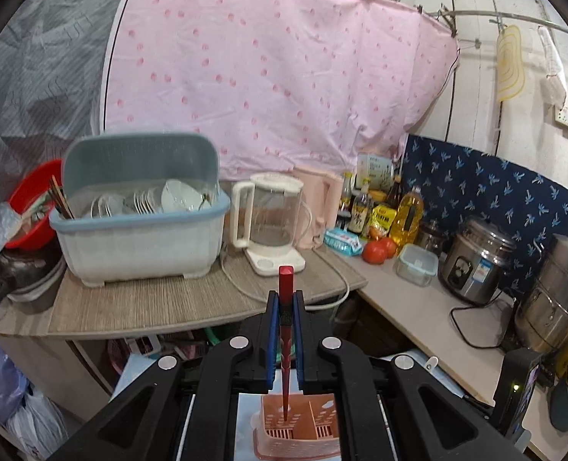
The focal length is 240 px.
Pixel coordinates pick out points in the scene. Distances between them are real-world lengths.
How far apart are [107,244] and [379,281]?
71.3 cm

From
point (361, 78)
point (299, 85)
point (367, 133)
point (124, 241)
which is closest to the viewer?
point (124, 241)

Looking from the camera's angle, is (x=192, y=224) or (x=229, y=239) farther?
(x=229, y=239)

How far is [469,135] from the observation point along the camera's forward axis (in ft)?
2.591

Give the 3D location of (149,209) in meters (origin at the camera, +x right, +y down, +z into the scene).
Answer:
(-0.313, -0.051, 0.481)

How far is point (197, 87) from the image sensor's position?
1.731 feet

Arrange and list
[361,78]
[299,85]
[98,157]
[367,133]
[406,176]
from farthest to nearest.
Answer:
[406,176], [367,133], [361,78], [299,85], [98,157]

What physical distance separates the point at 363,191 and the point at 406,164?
357 millimetres

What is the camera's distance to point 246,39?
19.95 inches

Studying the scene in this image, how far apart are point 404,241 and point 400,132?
55.0cm

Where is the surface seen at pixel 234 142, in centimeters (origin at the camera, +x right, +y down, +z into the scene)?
(-14.8, -26.5, 65.9)

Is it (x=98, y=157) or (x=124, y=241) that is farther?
(x=98, y=157)

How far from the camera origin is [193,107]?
1.810 ft

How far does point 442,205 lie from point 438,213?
4.5 cm

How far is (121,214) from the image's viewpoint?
0.483 m

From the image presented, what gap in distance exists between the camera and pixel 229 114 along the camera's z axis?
61.1 cm

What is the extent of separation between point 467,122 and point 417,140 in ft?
0.978

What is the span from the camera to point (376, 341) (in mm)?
681

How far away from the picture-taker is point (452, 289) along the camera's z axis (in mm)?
627

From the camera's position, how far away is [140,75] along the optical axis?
1.418ft

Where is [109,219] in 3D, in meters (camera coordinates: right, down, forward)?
(-0.308, -0.021, 0.331)

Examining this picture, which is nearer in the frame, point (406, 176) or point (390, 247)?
point (390, 247)

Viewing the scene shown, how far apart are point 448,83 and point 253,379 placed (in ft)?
4.578
